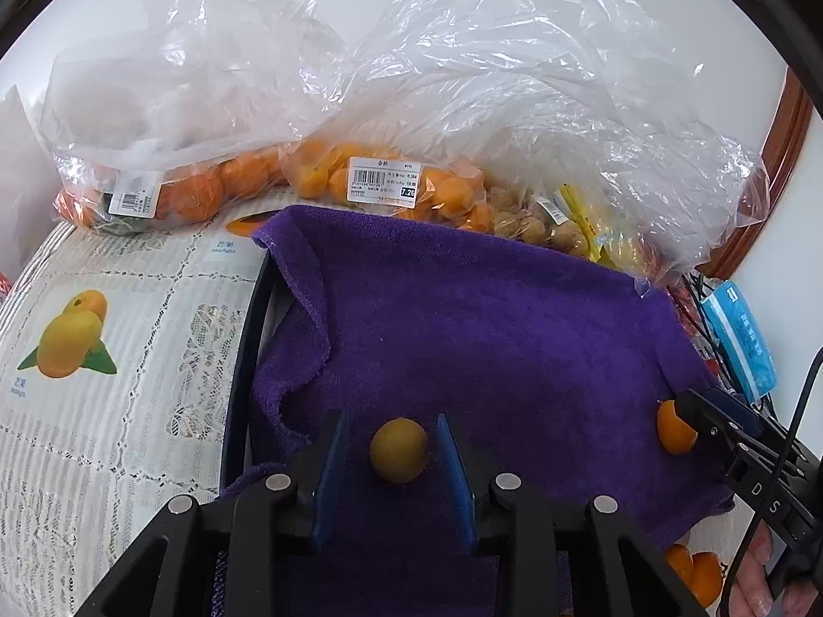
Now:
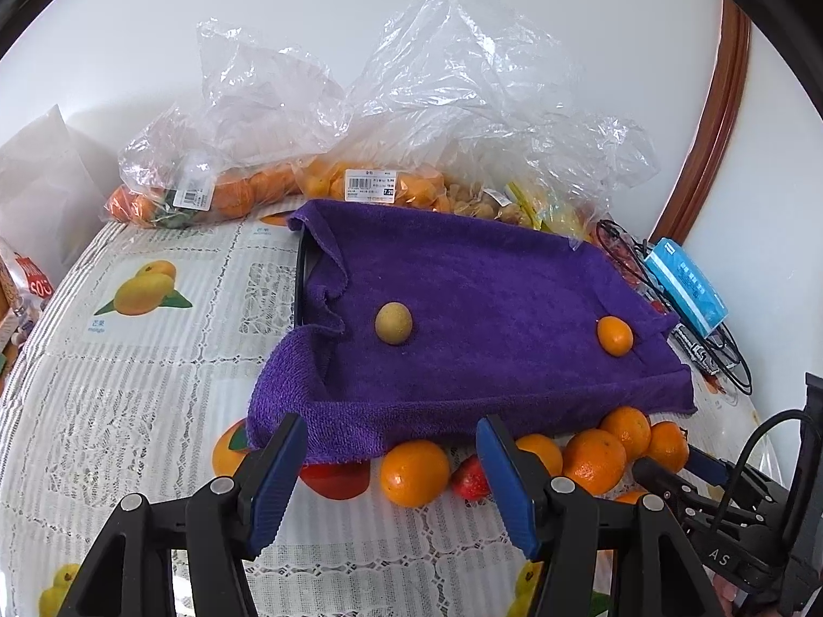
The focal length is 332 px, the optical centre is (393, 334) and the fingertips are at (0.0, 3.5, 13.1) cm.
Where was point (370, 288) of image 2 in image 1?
[365, 359]
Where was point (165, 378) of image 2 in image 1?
[84, 485]
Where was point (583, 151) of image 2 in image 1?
[691, 179]
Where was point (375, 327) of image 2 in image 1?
[370, 451]
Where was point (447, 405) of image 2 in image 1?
[465, 615]
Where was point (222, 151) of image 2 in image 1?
[173, 134]
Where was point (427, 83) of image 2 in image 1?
[484, 29]
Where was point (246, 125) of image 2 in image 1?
[202, 97]
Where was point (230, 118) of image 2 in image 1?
[182, 88]
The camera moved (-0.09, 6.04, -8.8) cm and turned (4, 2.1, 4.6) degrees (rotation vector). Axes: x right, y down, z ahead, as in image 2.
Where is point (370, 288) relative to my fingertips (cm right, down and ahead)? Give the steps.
Match in image 1: (365, 359)
Lens distortion: small
With the camera's turn undone = (365, 359) rotated by (-4, -2.1, -4.6) degrees = (355, 385)
Shift in y = 385 − 288 = 97 px
Pixels from centre = 385 − 334 = 51 px
Depth = (focal length × move down − pixels from centre × move ahead) / shift = (332 × 6.04 − 51 × (-8.8)) / 97 = (2005.28 − (-448.8)) / 97 = 2454.08 / 97 = 25.3 cm
Right of the camera = (x − centre x) × depth / focal length = (370 − 393) × 25.3 / 332 = -1.8 cm
Down from the camera = (y − centre y) × depth / focal length = (288 − 334) × 25.3 / 332 = -3.5 cm
Offset = (right, down, depth) − fingertips = (-1.8, -3.5, 25.3) − (0.0, 3.5, 13.1) = (-1.8, -7.0, 12.2) cm
Between the fingers? no
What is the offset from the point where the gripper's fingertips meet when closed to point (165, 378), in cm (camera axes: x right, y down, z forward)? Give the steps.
Match in image 1: (84, 485)
Lens distortion: too large to triangulate
Estimated depth ≈ 16.5 cm
Right of the camera ≈ -13.7 cm
Down from the camera ≈ 2.7 cm
Offset = (right, down, depth) − fingertips = (-13.7, 2.7, 16.5) − (0.0, 3.5, 13.1) = (-13.7, -0.8, 3.4) cm
Between the fingers? no
